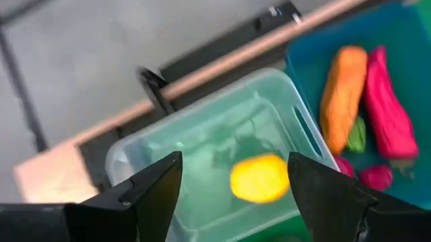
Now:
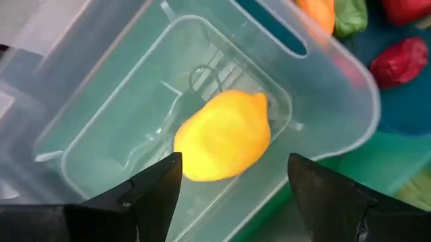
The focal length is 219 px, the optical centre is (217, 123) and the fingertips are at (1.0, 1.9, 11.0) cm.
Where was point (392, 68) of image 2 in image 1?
[370, 180]
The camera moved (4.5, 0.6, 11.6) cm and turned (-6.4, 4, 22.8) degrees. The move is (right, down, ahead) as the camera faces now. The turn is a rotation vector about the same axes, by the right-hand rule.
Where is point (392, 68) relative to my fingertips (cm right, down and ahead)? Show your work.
Same point in image 1: (370, 180)
Lens distortion: small
Corrected for the turn = (370, 180) rotated by (6.4, -4, -22.8) degrees = (352, 96)
Shift in x = 352 − 392 = -40 px
Pixels from centre = 352 − 217 = 135 px
Depth = (focal length × move right − pixels from centre × move ahead) ÷ shift = (219 × 4.5 − 135 × 11.6) ÷ (-40) = (985.5 − 1566) ÷ (-40) = -580.5 ÷ (-40) = 14.5 cm
Right of the camera = (x − centre x) × depth ÷ focal length = (392 − 217) × 14.5 ÷ 219 = 11.6 cm
Down from the camera = (y − centre y) × depth ÷ focal length = (68 − 123) × 14.5 ÷ 219 = -3.6 cm
From the fingertips = (right, down, depth) − fingertips = (11.6, -3.6, 14.5) − (1.0, 1.9, 11.0) = (10.6, -5.5, 3.5) cm
Is that point where the fingertips would close? no
